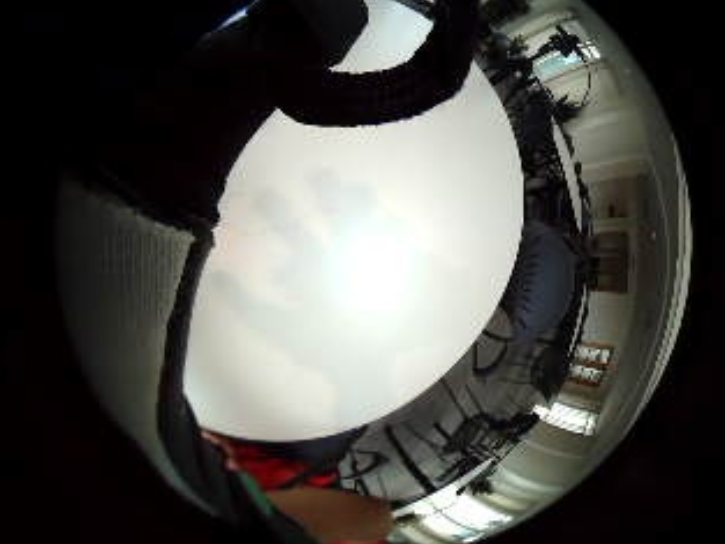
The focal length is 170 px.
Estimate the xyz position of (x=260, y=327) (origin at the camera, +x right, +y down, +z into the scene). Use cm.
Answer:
(-10.2, 5.7, 15.7)

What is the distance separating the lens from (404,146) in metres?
0.177

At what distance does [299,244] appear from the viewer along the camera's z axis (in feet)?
0.535

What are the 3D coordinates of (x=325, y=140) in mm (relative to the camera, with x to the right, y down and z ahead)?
(-39, -135, 148)

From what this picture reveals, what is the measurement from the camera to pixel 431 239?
8.19 inches

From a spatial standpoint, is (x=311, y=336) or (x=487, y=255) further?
(x=487, y=255)

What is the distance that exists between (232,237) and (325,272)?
0.322 feet

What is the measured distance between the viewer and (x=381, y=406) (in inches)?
7.89

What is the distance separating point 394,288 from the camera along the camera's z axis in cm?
19.7

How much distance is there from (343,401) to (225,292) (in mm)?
181

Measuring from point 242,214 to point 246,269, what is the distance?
54 mm

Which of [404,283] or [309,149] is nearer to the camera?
[309,149]

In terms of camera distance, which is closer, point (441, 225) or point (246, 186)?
point (246, 186)

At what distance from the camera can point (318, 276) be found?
0.560ft

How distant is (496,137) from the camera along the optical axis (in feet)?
0.761

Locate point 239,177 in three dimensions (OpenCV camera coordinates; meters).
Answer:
(-0.118, -0.089, 0.131)

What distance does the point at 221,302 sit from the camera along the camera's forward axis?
14.3 centimetres

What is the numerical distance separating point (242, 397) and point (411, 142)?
14.57 inches

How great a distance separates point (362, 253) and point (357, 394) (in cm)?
17.1

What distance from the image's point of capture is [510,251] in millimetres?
281

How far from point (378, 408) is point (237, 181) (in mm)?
313
